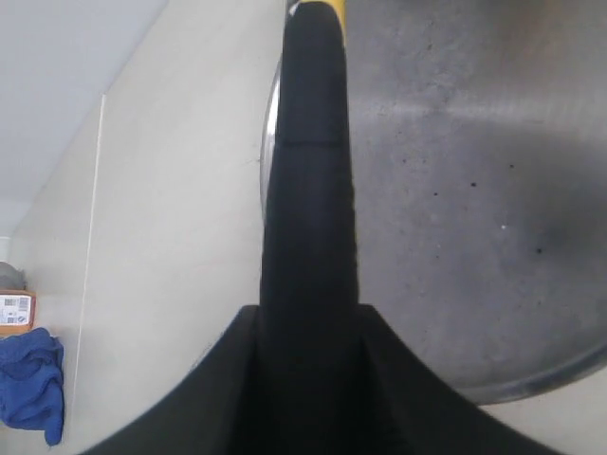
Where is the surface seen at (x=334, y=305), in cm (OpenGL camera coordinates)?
(0.6, -1.8, -8.8)

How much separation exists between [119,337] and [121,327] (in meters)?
0.01

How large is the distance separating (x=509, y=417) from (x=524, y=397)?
0.01m

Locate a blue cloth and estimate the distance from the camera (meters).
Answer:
(28,380), 0.649 meters

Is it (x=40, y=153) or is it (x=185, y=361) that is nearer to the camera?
(x=185, y=361)

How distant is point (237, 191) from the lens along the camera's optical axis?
305mm

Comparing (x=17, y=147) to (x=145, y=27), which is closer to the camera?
(x=145, y=27)

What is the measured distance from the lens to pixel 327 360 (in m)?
0.09

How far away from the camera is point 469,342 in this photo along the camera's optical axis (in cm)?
14.6

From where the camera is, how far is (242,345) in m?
0.09

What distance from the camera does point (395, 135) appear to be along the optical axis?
190mm

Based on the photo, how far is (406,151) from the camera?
184mm

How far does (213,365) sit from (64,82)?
0.69 meters

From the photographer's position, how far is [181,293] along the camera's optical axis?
35.9cm

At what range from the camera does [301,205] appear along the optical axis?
3.77 inches

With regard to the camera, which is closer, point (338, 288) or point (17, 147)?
point (338, 288)

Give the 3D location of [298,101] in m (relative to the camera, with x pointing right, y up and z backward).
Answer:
(-0.001, 0.025, -0.108)
